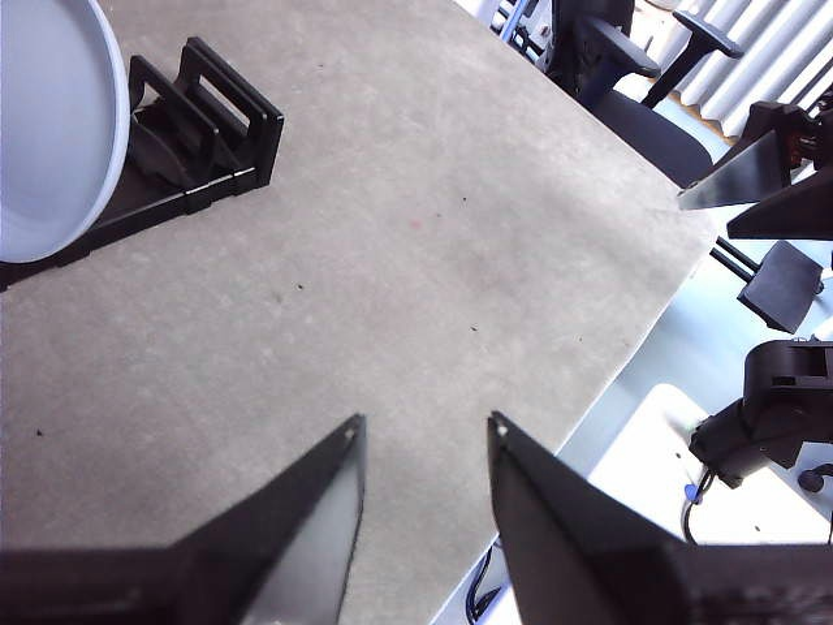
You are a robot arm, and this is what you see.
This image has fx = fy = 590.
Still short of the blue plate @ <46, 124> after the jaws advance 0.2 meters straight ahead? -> yes
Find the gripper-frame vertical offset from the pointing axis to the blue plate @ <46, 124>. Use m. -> 0.05 meters up.
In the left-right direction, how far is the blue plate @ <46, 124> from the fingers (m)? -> About 0.25 meters left, I think.
